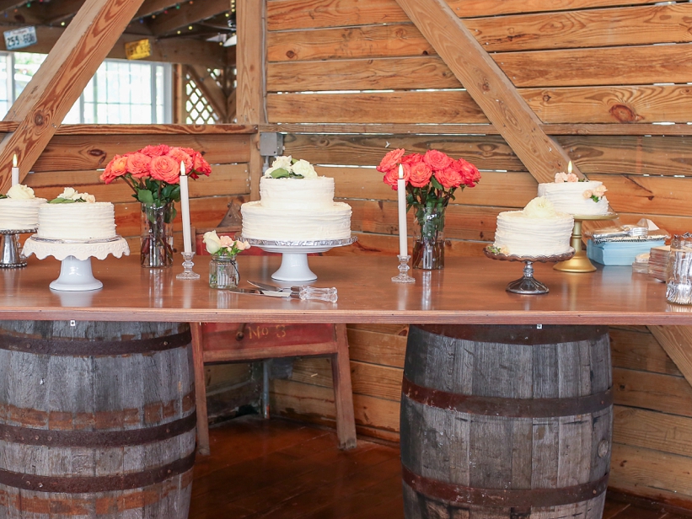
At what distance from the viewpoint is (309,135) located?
166 inches

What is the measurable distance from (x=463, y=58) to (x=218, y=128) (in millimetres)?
1079

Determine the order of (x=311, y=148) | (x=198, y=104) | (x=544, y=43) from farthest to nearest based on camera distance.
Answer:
(x=198, y=104) → (x=311, y=148) → (x=544, y=43)

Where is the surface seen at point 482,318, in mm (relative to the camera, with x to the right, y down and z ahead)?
(319, 139, 2307)

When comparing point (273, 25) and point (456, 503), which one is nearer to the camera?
point (456, 503)

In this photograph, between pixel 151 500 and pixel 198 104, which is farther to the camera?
pixel 198 104

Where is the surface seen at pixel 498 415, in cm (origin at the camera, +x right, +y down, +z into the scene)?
(39, 40, 253)

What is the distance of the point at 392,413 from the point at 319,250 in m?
1.68

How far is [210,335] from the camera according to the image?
12.7 ft

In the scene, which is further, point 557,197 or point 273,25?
point 273,25

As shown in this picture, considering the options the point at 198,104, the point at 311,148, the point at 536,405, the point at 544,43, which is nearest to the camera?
the point at 536,405

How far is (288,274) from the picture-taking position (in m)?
2.72

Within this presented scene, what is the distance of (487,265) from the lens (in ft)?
10.1

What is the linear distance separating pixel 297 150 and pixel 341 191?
0.93 ft

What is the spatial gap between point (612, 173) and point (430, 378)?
129 cm

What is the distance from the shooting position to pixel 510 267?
10.1 ft

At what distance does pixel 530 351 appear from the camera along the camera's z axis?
252cm

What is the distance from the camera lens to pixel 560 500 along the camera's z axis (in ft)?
8.49

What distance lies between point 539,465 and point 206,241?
105 centimetres

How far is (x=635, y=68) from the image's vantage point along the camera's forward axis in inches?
134

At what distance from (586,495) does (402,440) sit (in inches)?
20.2

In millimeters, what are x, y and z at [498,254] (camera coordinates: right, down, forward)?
(398, -14, 2576)

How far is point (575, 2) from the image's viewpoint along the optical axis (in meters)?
3.48
